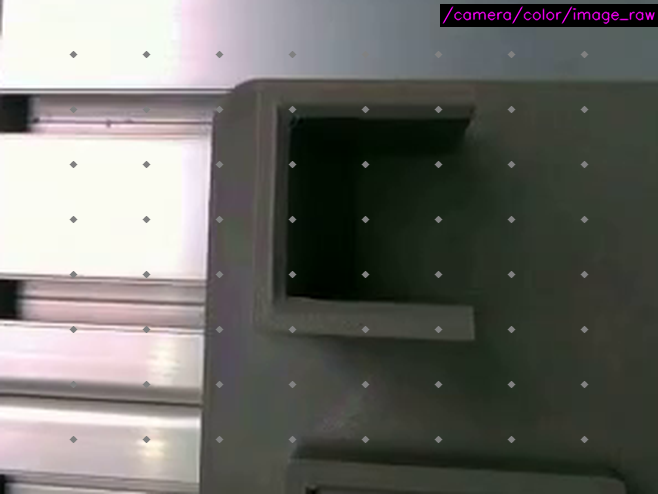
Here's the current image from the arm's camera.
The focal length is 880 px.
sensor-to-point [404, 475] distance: 16 cm
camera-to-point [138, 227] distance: 18 cm
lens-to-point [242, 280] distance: 17 cm
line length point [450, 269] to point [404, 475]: 4 cm
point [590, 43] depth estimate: 18 cm
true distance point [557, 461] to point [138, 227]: 9 cm
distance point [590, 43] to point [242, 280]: 8 cm
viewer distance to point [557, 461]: 17 cm
